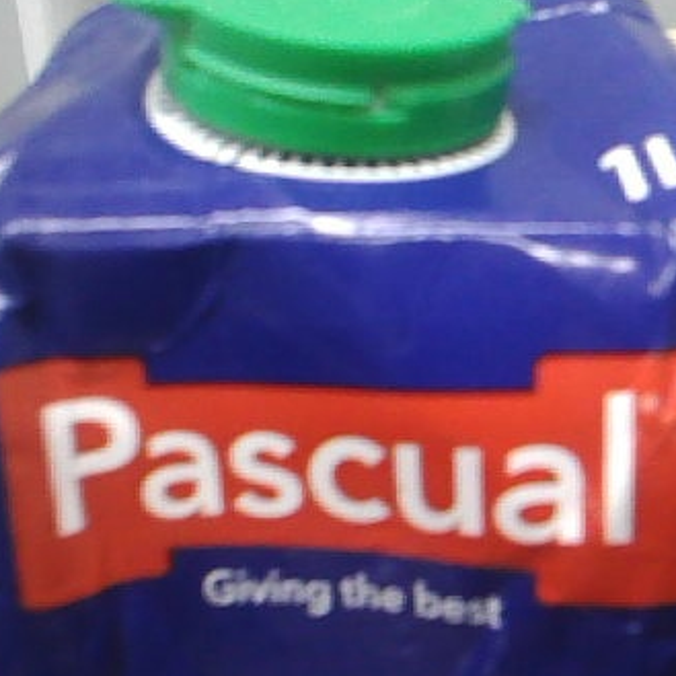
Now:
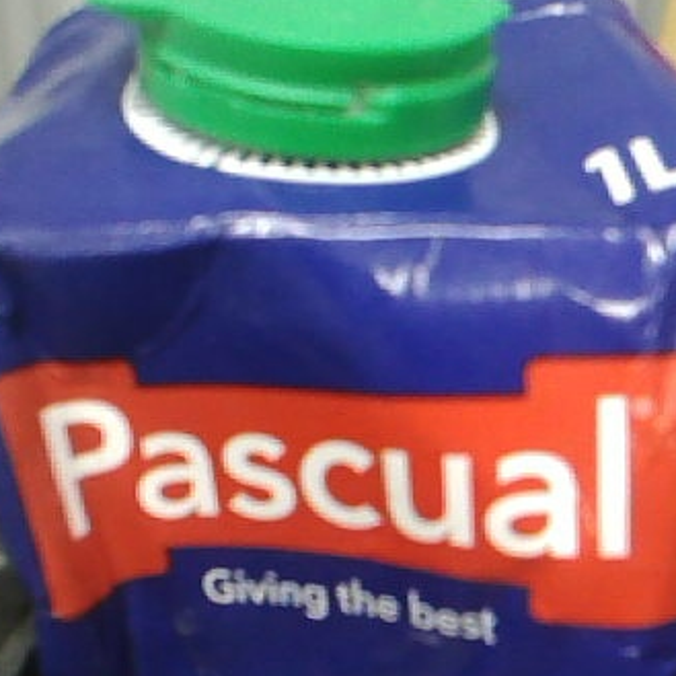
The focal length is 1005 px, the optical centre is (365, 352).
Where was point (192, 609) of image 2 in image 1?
moved
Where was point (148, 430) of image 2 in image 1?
moved
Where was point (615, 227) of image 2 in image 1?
moved
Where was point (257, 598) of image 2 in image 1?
moved
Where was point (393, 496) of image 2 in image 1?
moved
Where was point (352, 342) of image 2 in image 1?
moved
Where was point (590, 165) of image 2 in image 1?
moved
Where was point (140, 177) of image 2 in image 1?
moved
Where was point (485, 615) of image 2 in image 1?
moved
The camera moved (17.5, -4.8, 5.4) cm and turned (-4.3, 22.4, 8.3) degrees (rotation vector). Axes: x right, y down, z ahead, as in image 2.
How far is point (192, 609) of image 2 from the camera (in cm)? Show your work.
Match in image 1: it moved, so can't triangulate
Depth by eye ≈ 7.6 cm
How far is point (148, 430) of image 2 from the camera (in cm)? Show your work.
Match in image 1: it moved, so can't triangulate
Depth by eye ≈ 7.0 cm
